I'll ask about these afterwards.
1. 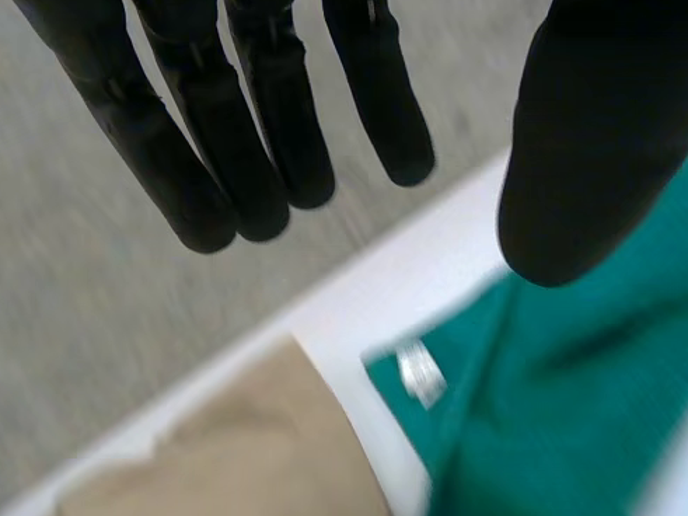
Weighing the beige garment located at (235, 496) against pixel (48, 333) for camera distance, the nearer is the beige garment located at (235, 496).
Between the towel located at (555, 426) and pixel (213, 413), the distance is 8.9 in.
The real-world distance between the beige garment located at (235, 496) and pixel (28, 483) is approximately 17.8 in.
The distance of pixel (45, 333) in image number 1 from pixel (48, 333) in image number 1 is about 0.1 in.
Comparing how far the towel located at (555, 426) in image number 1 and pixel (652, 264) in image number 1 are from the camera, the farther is pixel (652, 264) in image number 1.
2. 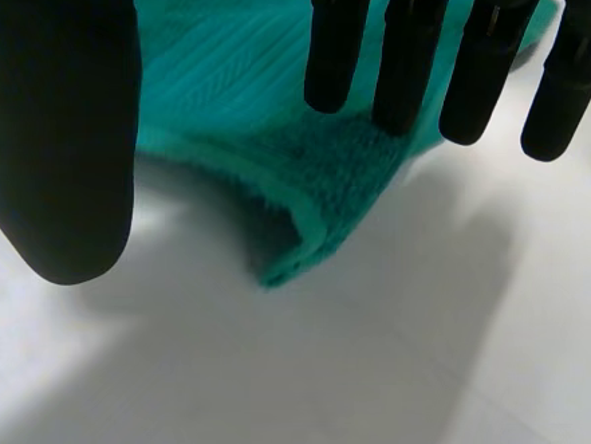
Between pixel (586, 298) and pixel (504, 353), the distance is 1.7 in.
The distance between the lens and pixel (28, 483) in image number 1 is 24.9 in.
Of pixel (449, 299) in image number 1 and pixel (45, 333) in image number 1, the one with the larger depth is pixel (45, 333) in image number 1.
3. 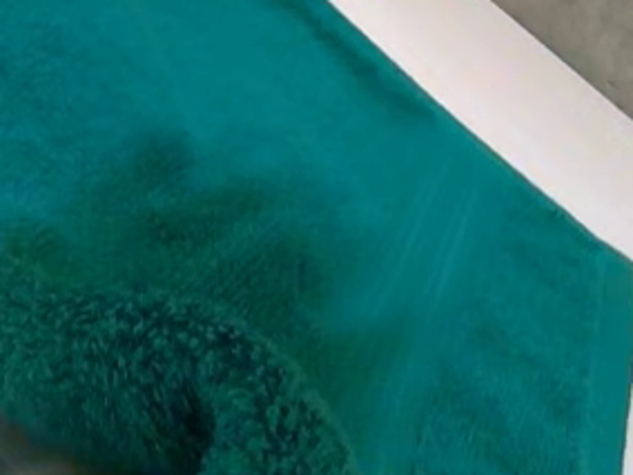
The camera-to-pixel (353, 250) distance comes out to 11.3 in.
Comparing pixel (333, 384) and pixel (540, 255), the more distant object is pixel (540, 255).
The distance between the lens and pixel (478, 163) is 15.2 in.
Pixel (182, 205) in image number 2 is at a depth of 6.4 in.
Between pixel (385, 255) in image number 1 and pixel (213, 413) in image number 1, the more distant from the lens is pixel (385, 255) in image number 1.
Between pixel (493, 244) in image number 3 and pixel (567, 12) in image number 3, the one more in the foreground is pixel (493, 244) in image number 3.
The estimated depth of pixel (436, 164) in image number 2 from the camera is 7.7 in.
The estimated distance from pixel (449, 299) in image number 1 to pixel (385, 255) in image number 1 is 6.2 in.
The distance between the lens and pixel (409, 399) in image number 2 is 5.6 in.
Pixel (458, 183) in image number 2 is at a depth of 7.6 in.
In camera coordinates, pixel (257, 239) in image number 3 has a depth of 10.3 in.
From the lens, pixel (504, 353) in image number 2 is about 6.1 in away.
